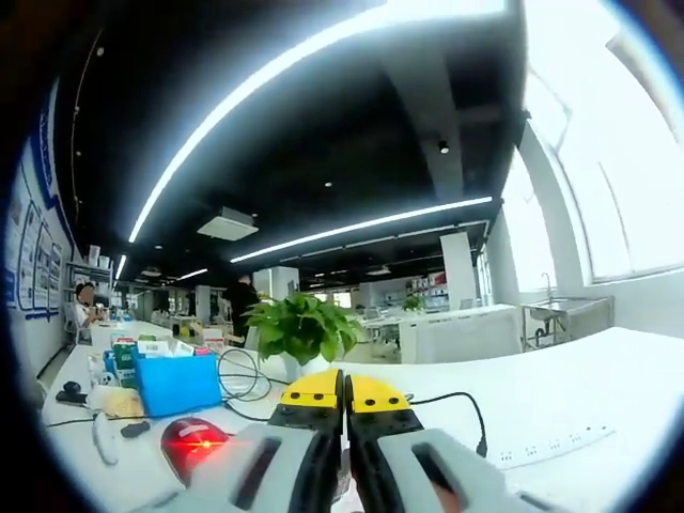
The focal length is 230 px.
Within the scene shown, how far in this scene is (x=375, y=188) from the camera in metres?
3.202

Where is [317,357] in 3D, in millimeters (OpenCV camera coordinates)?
(-111, 281, 635)

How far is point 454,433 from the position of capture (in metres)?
0.294

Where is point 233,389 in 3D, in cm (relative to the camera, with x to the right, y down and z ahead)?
(-37.3, 38.6, 54.4)

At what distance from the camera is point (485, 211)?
392.3 cm

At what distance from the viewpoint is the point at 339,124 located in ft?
6.627

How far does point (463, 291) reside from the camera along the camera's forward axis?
4.524 metres

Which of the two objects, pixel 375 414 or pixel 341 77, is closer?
pixel 375 414

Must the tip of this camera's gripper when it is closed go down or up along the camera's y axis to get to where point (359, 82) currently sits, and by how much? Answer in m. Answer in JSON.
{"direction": "up", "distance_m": 1.647}

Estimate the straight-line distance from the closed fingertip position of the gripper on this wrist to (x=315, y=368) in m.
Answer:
0.583

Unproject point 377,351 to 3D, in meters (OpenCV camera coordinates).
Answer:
(0.412, 1.585, 3.898)

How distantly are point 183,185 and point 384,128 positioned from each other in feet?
9.248

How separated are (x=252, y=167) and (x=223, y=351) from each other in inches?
91.97

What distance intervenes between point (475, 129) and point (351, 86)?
148.3 cm

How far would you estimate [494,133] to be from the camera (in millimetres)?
1998

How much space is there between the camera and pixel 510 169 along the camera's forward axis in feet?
8.372

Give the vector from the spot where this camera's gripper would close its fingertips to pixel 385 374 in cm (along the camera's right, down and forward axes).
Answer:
(9.7, 34.2, 61.3)

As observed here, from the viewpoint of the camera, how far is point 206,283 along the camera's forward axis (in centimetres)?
490.9

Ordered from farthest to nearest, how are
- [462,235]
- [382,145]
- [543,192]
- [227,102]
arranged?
[462,235] > [382,145] > [543,192] > [227,102]

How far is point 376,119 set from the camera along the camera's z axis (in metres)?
1.971

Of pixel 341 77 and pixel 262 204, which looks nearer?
pixel 341 77

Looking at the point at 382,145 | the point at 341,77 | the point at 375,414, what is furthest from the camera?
the point at 382,145

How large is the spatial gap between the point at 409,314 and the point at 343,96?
122.51 inches

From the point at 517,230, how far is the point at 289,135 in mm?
3424

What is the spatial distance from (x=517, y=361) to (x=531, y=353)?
111 mm

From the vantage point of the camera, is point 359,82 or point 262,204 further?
point 262,204

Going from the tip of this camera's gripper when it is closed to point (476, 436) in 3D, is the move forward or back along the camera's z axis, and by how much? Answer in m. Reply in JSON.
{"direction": "forward", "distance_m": 0.135}
